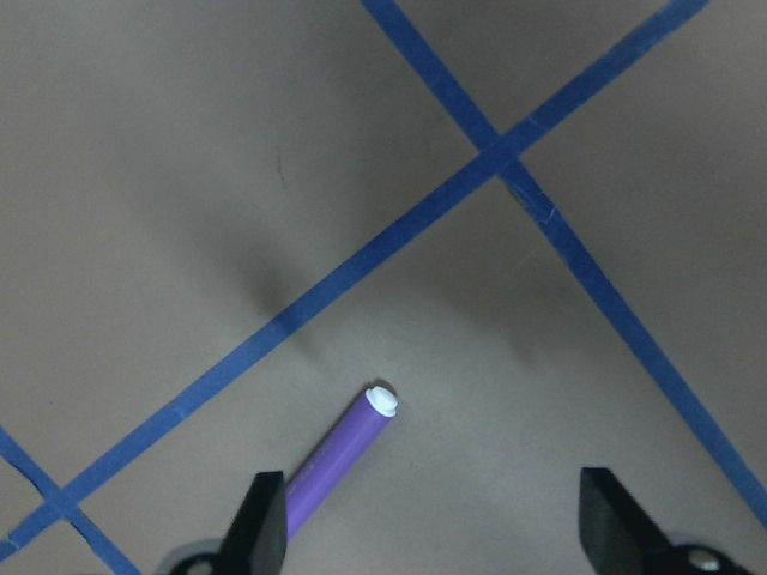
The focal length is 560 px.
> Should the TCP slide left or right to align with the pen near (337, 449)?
Left.
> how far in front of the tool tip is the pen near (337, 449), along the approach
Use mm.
65 mm.
